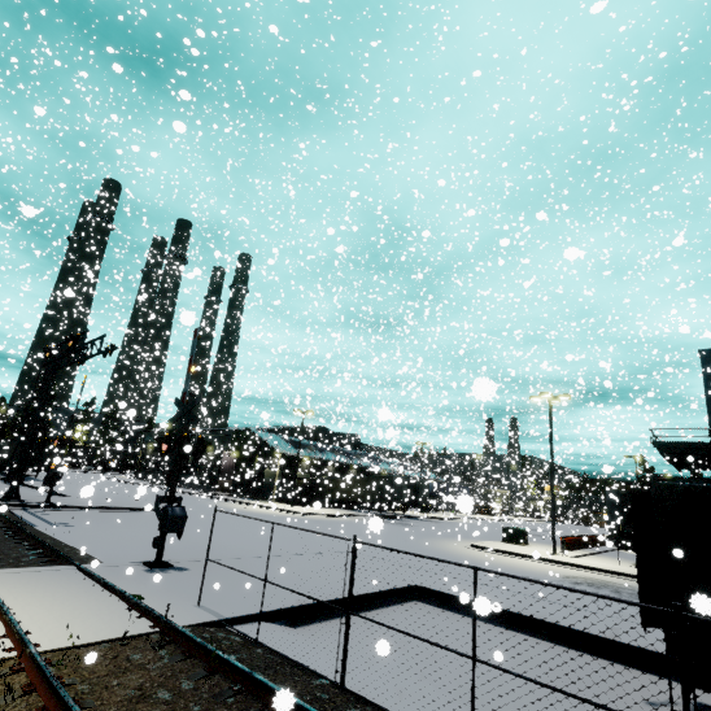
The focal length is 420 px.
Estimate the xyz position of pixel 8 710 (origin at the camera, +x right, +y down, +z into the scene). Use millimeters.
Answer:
(-3818, 3925, 4307)

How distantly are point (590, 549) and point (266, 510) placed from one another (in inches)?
1059

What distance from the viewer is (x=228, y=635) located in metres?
7.55

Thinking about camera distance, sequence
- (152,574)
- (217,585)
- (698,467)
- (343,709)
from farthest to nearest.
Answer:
1. (698,467)
2. (152,574)
3. (217,585)
4. (343,709)

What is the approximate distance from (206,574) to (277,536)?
445 inches

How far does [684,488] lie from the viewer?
6945 mm

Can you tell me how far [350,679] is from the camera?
643cm

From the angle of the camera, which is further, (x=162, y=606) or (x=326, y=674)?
(x=162, y=606)

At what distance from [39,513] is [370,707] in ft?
75.1

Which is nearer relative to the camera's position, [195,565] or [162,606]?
[162,606]

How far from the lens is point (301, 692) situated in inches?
220

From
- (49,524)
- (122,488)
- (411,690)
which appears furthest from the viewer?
(122,488)

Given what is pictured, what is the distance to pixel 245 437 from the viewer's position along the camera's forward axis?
49140mm

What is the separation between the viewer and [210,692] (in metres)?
5.34

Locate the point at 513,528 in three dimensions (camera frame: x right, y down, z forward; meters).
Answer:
(11.14, 12.53, 29.37)

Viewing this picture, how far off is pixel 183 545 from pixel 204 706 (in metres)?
13.1

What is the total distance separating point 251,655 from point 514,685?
4988mm

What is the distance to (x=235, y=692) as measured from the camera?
5323 mm

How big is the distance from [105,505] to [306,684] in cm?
2489

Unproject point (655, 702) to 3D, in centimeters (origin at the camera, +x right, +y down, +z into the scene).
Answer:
(560, 654, 767)

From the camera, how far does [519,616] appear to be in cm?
1098

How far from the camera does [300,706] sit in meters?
4.86

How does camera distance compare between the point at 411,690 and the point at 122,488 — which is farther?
the point at 122,488
